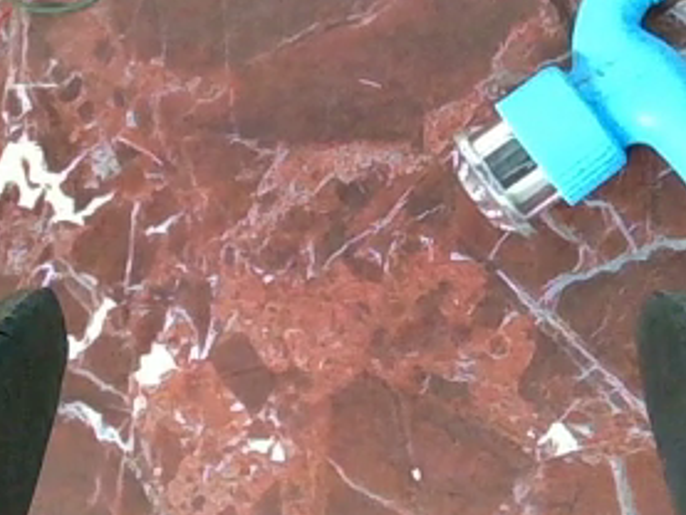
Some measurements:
Q: Please report the distance between the lens and the point at (159, 159). Report lengths in centimetres. Use a full sentence.
A: Relative to the camera, the point at (159, 159) sits at a depth of 40.3 centimeters.
Q: If you measured straight from the point at (209, 466) to the point at (159, 159) with a ruler, what would you get in centimetres? Use a full sentence.
A: The distance separating the point at (209, 466) and the point at (159, 159) is roughly 12.6 centimeters.
Q: Which of the two, the point at (434, 429) or the point at (605, 50), is further from the camera? Use a full sentence.
A: For the point at (434, 429) versus the point at (605, 50), the deeper object is the point at (434, 429).
Q: What's the z-distance of the point at (209, 466) from the camera in centimetres? Use a full sentence.
A: The estimated depth of the point at (209, 466) from the camera is 37.2 centimeters.
Q: Estimate how far the point at (434, 429) lies from the point at (568, 184) in the physical scene. Report lengths in centimetres. Use a full sentence.
A: A straight line from the point at (568, 184) to the point at (434, 429) would be 9.6 centimeters long.
Q: Now determine: the point at (409, 389) or the point at (568, 184), which is farther from the camera? Use a full sentence.
A: Of the pair the point at (409, 389) and the point at (568, 184), the one farther out is the point at (409, 389).
Q: how far the point at (409, 389) from the point at (404, 288)
Report lengths in centimetres. Use a full sentence.
A: As the crow flies, the point at (409, 389) to the point at (404, 288) is 3.4 centimeters.
